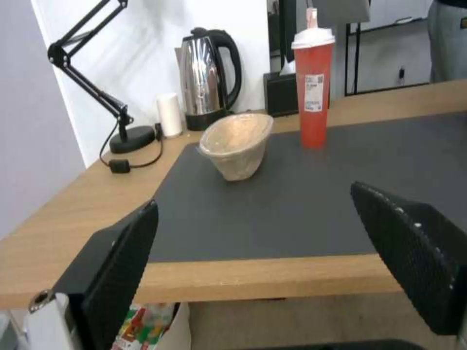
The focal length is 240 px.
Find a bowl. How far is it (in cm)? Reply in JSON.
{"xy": [232, 153], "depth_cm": 40.8}
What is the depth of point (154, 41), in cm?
86.6
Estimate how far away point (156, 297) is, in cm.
30.3
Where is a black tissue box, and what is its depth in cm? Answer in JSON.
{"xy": [281, 101], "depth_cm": 76.8}
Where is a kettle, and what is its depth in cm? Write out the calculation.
Position in the image: (208, 101)
Edge pixels: (180, 80), (241, 75)
Size in the image = sqrt((241 - 180)^2 + (80 - 75)^2) = 61 px
True size ≈ 20.3 cm
Distance = focal length * true size / size in the image = 240 * 20.3 / 61 = 79.9 cm
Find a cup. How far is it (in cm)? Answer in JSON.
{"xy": [312, 45], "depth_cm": 46.0}
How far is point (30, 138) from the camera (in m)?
0.88
